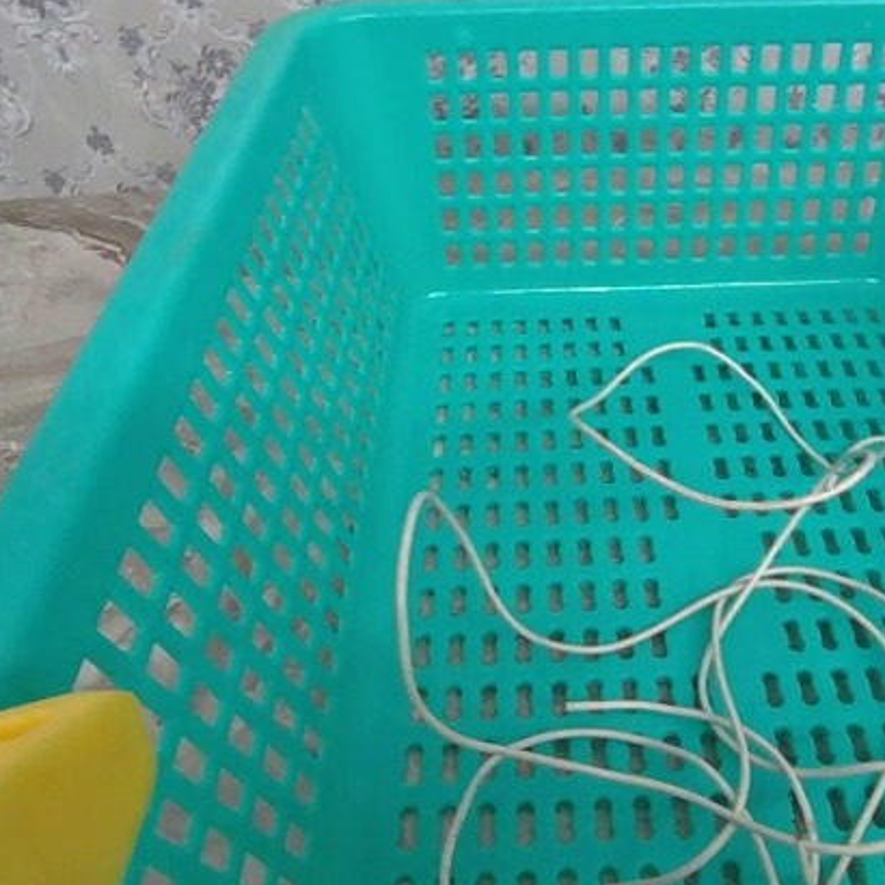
In this image, how far are the gripper's fingertips from the teal basket @ 320,402? Answer in a sentence.

The teal basket @ 320,402 is 15.9cm away.

